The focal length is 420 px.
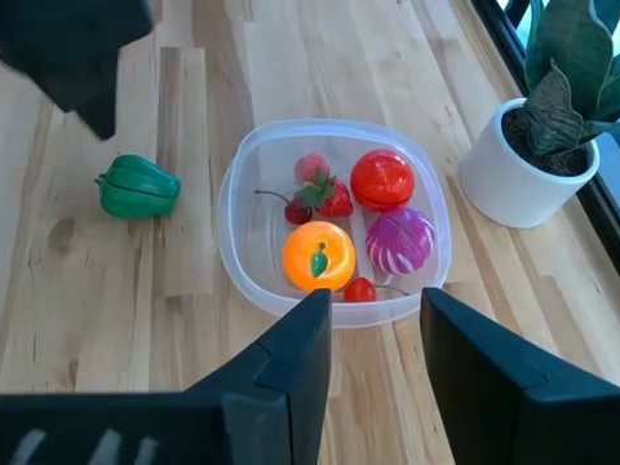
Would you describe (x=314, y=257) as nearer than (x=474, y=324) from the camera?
No

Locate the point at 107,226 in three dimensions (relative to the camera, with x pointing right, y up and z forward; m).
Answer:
(-0.157, 0.004, 0.338)

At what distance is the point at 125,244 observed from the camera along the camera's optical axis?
1.089 ft

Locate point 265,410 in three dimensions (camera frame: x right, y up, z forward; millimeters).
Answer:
(-5, -20, 48)

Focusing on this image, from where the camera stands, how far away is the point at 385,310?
292mm

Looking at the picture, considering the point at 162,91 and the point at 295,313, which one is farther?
the point at 162,91

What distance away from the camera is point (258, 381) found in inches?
2.43

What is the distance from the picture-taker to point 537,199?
348mm

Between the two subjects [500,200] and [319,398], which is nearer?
[319,398]

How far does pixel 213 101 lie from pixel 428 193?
0.738 ft

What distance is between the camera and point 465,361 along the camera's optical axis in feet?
0.24

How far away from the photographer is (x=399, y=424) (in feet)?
0.94

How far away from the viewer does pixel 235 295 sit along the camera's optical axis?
0.32 m

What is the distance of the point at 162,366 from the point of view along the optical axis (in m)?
0.29

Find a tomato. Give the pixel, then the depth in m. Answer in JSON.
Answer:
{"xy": [382, 180], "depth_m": 0.334}

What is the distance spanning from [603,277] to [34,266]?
475 mm

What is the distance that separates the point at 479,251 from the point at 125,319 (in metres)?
0.29

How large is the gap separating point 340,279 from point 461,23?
0.44 meters

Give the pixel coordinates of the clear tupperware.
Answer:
(260, 147)
